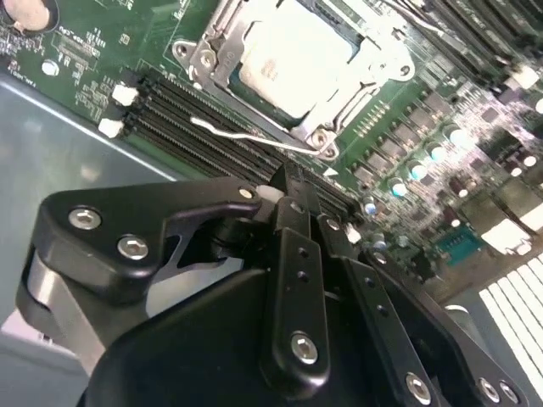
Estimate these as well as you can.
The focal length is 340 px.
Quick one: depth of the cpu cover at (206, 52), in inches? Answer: Somewhere near 6.2 in.
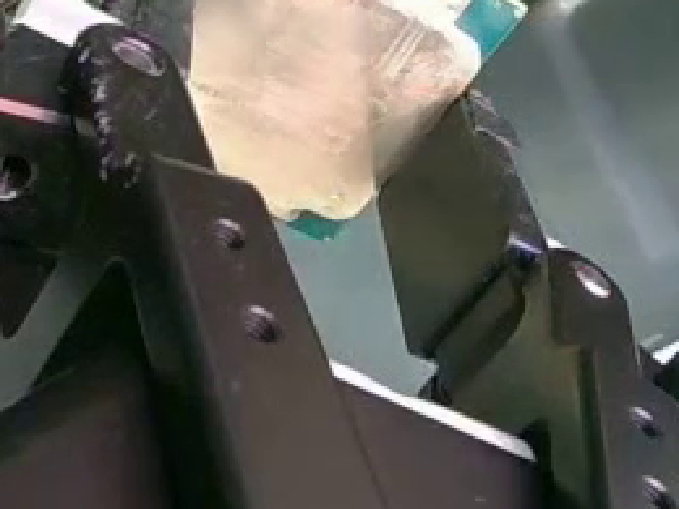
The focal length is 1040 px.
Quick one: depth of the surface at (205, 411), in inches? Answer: Somewhere near 2.8 in.
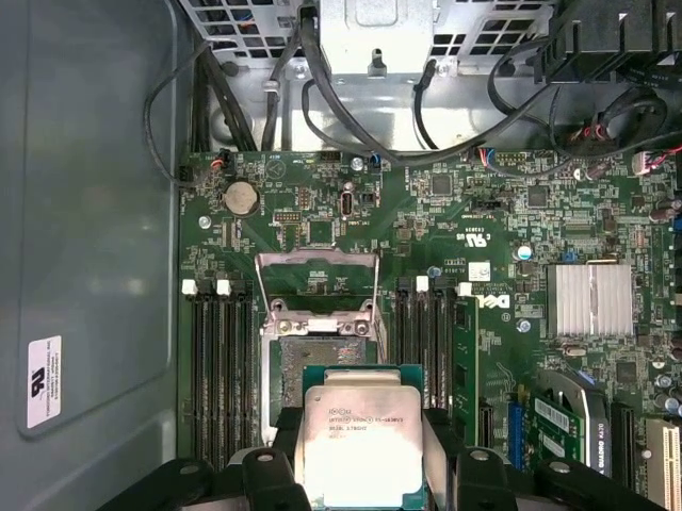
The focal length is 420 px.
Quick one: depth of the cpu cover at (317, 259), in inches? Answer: Somewhere near 10.2 in.
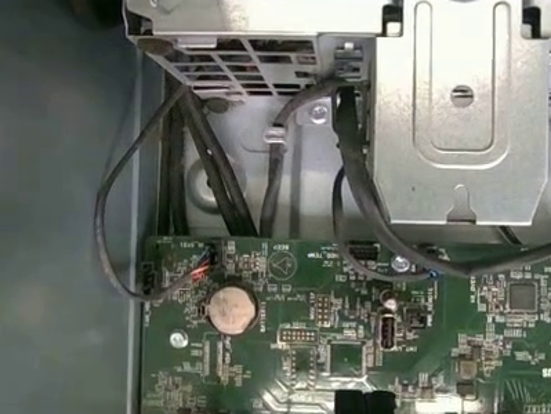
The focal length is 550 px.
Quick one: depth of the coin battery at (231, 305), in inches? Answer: Somewhere near 9.1 in.
